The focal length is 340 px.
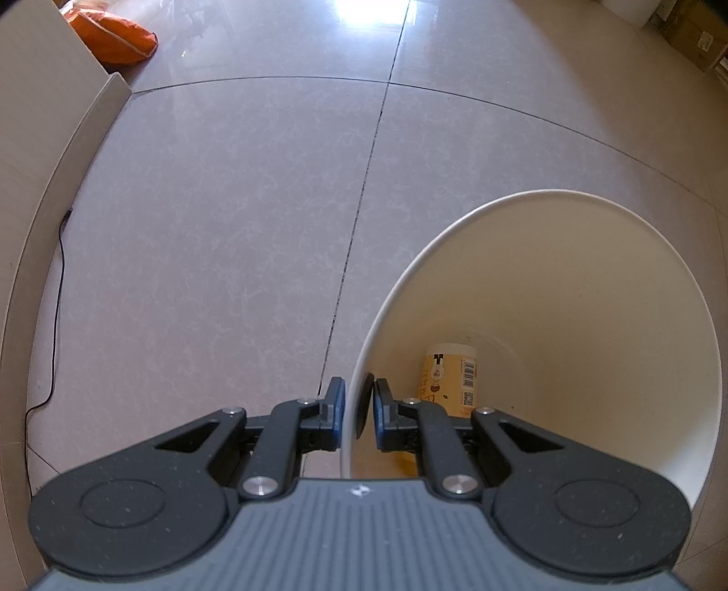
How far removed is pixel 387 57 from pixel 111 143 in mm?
559

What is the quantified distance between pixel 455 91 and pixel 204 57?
0.51 m

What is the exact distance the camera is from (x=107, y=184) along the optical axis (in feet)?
1.49

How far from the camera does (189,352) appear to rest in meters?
0.40

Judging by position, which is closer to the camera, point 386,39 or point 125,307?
point 125,307

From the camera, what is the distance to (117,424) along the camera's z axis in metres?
0.38

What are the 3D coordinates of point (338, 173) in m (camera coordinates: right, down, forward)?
(-0.035, -0.176, 0.437)

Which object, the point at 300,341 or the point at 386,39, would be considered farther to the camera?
the point at 386,39

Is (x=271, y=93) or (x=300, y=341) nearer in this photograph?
(x=300, y=341)

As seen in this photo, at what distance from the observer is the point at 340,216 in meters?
0.42

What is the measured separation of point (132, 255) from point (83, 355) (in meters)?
0.19

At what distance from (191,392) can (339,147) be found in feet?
1.28

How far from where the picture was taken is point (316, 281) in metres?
0.41

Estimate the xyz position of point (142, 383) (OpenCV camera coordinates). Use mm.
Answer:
(-310, 113, 388)

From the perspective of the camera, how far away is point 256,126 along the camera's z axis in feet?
1.50

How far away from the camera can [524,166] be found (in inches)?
17.28

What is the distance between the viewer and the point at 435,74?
1.560ft
